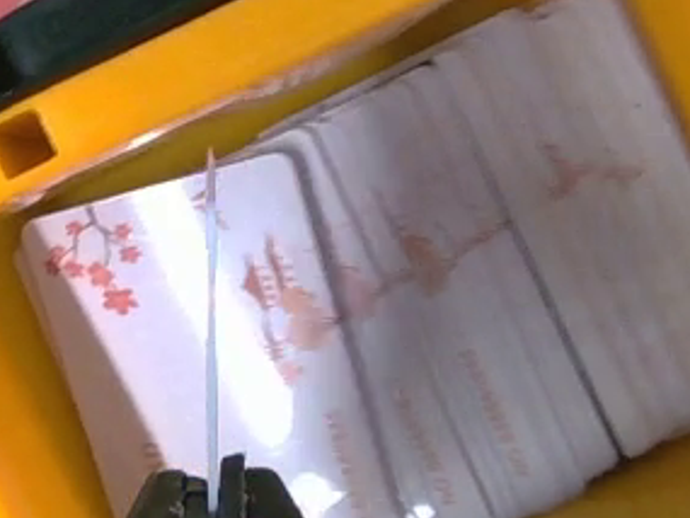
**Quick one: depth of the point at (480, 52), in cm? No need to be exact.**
17 cm.

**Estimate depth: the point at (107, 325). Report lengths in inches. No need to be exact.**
7 in.

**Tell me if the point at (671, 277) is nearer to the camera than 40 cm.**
Yes.

